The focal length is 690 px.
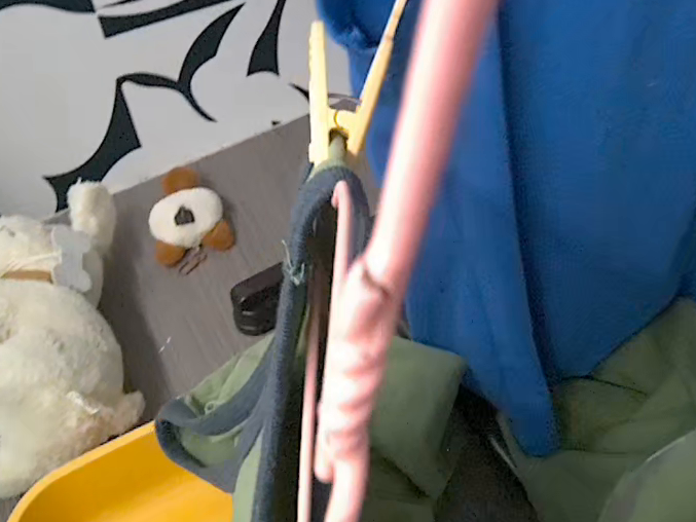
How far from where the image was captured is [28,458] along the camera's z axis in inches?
20.53

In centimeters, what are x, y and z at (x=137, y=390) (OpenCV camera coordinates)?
(-17.0, 9.9, 56.4)

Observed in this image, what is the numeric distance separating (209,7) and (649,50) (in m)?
0.549

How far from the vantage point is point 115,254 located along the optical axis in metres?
0.710

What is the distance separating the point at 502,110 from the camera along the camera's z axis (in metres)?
0.324

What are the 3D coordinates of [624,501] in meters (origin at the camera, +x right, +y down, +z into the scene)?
(0.134, 0.109, 0.331)

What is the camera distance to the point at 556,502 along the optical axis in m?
0.449

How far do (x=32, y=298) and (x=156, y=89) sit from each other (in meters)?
0.325

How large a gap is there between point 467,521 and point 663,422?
0.503 feet

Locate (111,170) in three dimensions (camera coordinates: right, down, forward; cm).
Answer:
(-28.1, -10.1, 83.0)

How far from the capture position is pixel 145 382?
1.984 ft

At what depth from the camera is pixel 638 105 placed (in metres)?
0.355

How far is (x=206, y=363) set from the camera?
0.612 m

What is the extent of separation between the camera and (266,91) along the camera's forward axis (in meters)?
0.861

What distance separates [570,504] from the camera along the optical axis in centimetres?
44.2

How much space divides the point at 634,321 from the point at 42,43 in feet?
2.001

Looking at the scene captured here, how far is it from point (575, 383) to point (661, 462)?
9.34 inches
